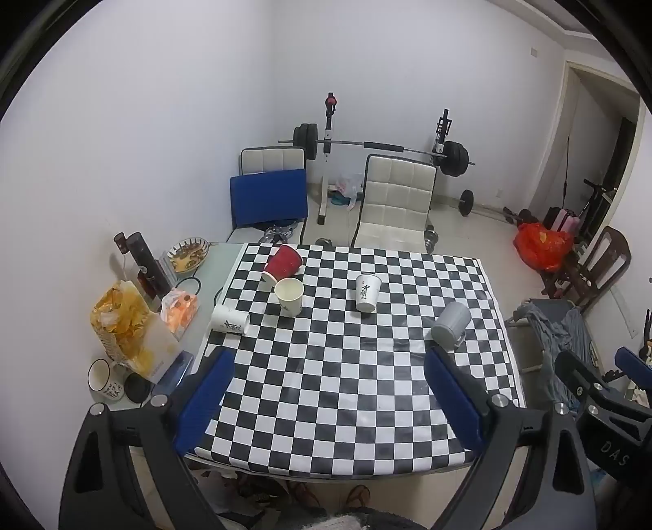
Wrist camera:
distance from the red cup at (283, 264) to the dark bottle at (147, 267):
0.395 m
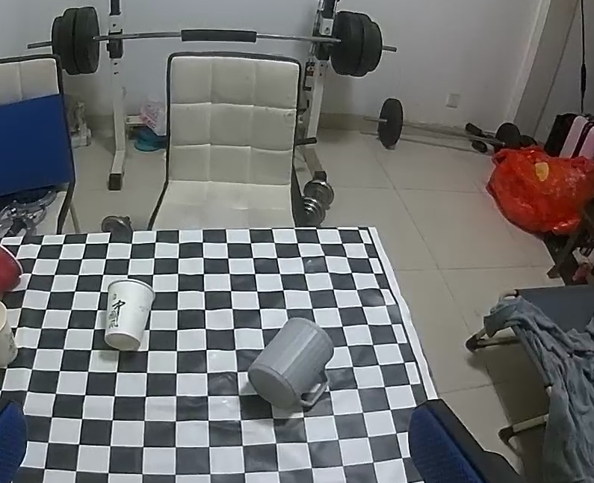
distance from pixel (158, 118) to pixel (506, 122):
2.341 m
